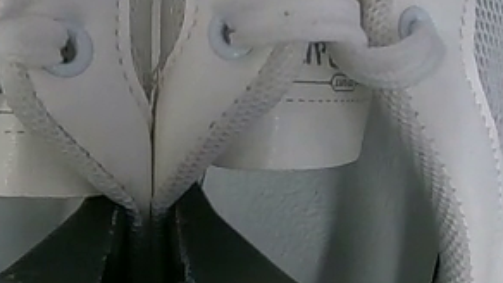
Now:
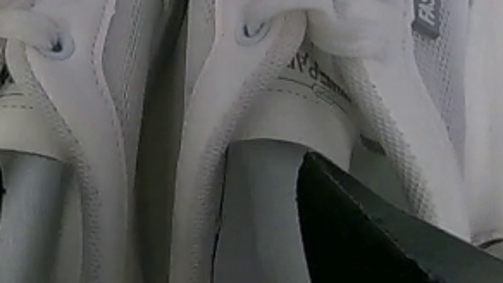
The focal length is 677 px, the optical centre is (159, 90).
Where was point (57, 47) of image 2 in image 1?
moved
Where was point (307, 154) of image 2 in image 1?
moved
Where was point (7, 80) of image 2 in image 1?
moved
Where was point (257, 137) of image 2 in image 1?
moved
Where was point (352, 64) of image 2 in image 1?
moved
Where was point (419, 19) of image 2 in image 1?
moved
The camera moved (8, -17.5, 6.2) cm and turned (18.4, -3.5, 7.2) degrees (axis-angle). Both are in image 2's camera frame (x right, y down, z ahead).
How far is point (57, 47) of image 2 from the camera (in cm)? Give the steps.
Same point in image 1: it moved, so can't triangulate
Depth by eye ≈ 15.5 cm
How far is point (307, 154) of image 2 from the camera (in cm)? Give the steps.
Same point in image 1: it moved, so can't triangulate
Depth by eye ≈ 14.5 cm
